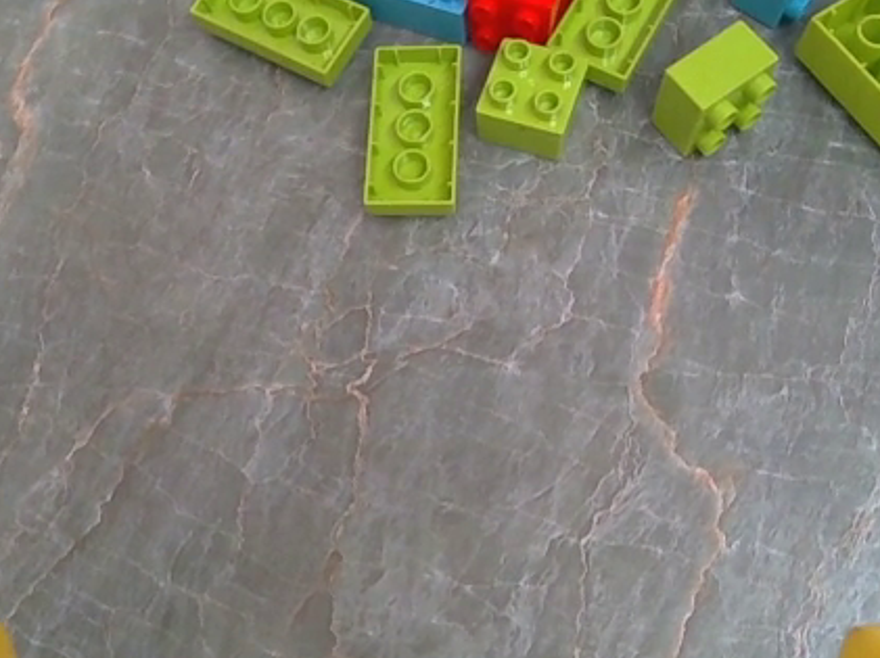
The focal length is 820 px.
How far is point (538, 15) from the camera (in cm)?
28.4
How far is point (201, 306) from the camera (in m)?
0.297
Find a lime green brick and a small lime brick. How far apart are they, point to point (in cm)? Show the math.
Lime green brick: at (308, 30), depth ≈ 31.2 cm
Small lime brick: at (531, 92), depth ≈ 28.4 cm
Offset across the image ≈ 8.8 cm
Depth offset = 31.2 - 28.4 = 2.8 cm
Distance = √(offset across the image² + depth offset²) = √(8.8² + 2.8²) = 9.2 cm
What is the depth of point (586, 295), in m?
0.282
